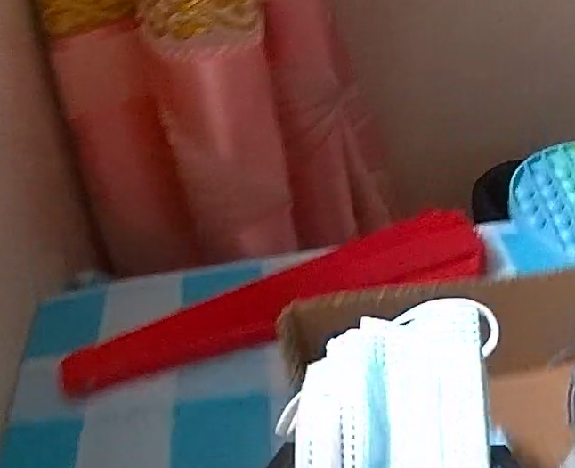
the surface at (x=503, y=400) observed depth (millimetres) = 327
camera range gap the surface at (x=259, y=456) over the folded light-blue face mask located at (x=396, y=462) (millimetres) = 202
estimated depth of the surface at (x=90, y=132) (millimetres) = 551
the surface at (x=318, y=135) camera distance (millimetres) = 608
measured distance the surface at (x=318, y=135) to the folded light-blue face mask located at (x=396, y=462) (millimetres) = 500
